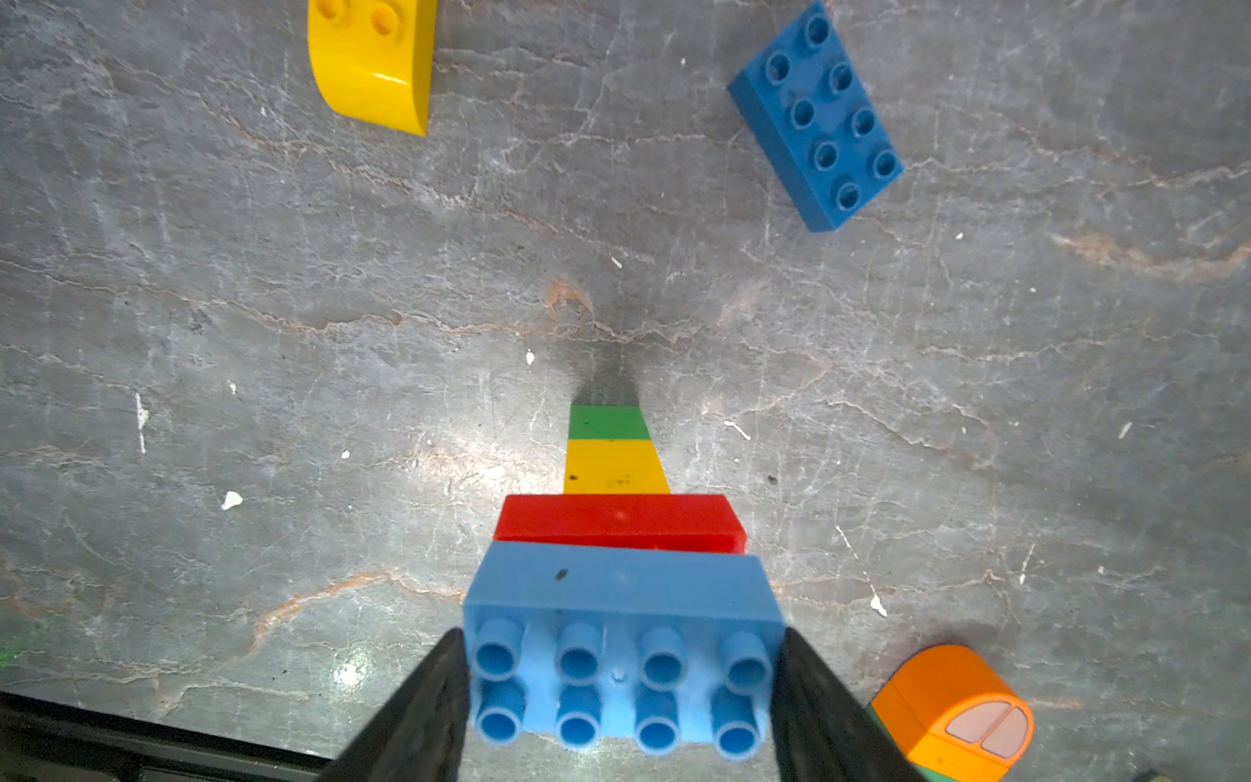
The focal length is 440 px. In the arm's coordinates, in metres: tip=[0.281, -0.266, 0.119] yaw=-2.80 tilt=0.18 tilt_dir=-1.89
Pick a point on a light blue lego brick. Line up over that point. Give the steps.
Light blue lego brick: at (618, 581)
Going straight down, the gripper lands at: (621, 644)
Gap right in the picture ≈ -0.001 m
Gap up in the picture ≈ 0.015 m
Picture right, in the arm's axes = (cos(yaw), sin(yaw)) = (cos(-2.80), sin(-2.80)) = (-0.942, -0.335)
Picture up, in the arm's axes = (-sin(yaw), cos(yaw)) = (0.335, -0.942)
Move = gap right × picture right + gap up × picture up = -0.001 × (-0.942, -0.335) + 0.015 × (0.335, -0.942) = (0.006, -0.014) m
New position = tip + move = (0.281, -0.266) + (0.006, -0.014) = (0.287, -0.280) m
Length of the move = √(0.006² + (-0.014)²) = 0.015 m
Already lined up (within 0.02 m)? 0.015 < 0.02, so yes
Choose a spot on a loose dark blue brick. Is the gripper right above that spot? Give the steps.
Loose dark blue brick: at (815, 117)
Going straight down, the gripper lands at: (621, 644)
Gap right in the picture ≈ 0.079 m
Gap up in the picture ≈ 0.116 m
Picture right, in the arm's axes = (cos(yaw), sin(yaw)) = (cos(-2.80), sin(-2.80)) = (-0.942, -0.335)
Picture up, in the arm's axes = (-sin(yaw), cos(yaw)) = (0.335, -0.942)
Move = gap right × picture right + gap up × picture up = 0.079 × (-0.942, -0.335) + 0.116 × (0.335, -0.942) = (-0.036, -0.136) m
New position = tip + move = (0.281, -0.266) + (-0.036, -0.136) = (0.245, -0.402) m
Length of the move = √((-0.036)² + (-0.136)²) = 0.141 m
Lined up (within 0.02 m)? 0.141 ≥ 0.02, so no
